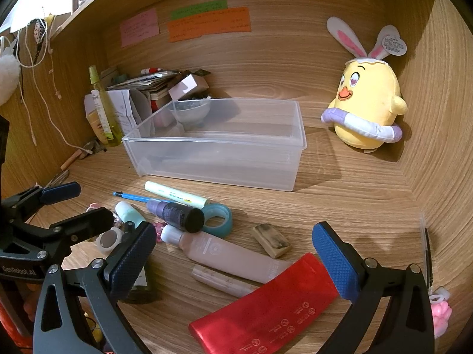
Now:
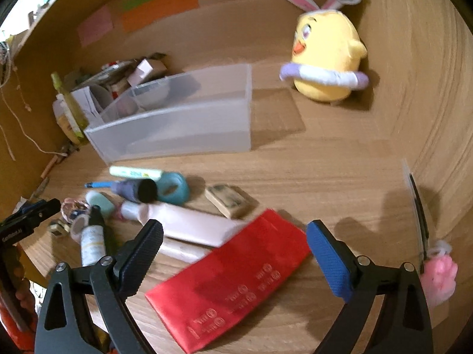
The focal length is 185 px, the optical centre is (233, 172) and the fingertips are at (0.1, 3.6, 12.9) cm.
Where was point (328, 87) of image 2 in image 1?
[367, 138]
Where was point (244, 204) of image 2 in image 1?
[287, 246]
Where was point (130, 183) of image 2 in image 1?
[176, 209]
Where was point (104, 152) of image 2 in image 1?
[139, 163]
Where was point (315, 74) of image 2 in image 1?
[358, 125]
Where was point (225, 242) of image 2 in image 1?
[270, 280]
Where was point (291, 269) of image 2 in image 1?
[324, 307]
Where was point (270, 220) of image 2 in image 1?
[309, 263]
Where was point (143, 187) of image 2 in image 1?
[193, 218]
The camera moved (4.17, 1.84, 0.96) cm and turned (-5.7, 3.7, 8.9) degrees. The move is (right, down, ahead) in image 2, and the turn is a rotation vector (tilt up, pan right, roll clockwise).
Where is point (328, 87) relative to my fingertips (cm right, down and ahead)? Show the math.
Match in image 1: (367, 138)
Lens distortion: too large to triangulate
Estimated depth ≈ 23.3 cm
Right of the camera ≈ 14.5 cm
Down from the camera ≈ -13.0 cm
Offset = (right, down, depth) − fingertips = (14.5, -13.0, 23.3) − (0.1, 3.6, 12.9) = (14.4, -16.6, 10.4) cm
Would the fingertips close on that exact spot? no
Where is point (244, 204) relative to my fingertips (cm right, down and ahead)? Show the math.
Match in image 1: (287, 246)
Lens distortion: too large to triangulate
Estimated depth ≈ 16.6 cm
Right of the camera = (x − centre x) × depth / focal length = (244 − 233) × 16.6 / 185 = 1.0 cm
Down from the camera = (y − centre y) × depth / focal length = (204 − 172) × 16.6 / 185 = 2.9 cm
Offset = (right, down, depth) − fingertips = (1.0, 2.9, 16.6) − (0.1, 3.6, 12.9) = (0.9, -0.7, 3.7) cm
Would the fingertips close on that exact spot? no
